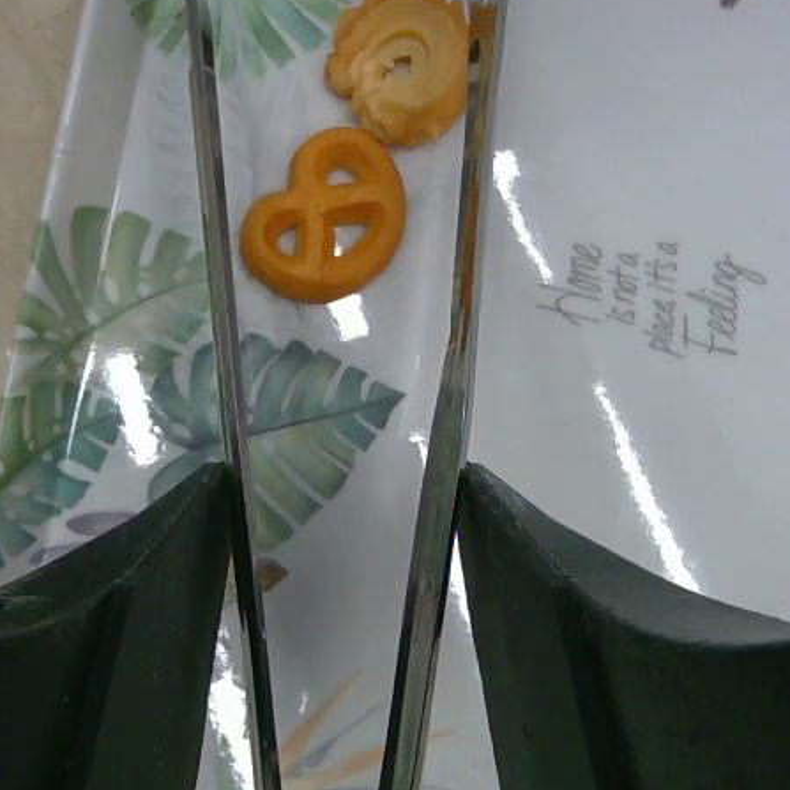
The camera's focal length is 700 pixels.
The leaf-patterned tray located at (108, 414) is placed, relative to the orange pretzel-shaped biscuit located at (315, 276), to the left in this shot.
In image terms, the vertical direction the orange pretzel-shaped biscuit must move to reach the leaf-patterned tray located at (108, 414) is down.
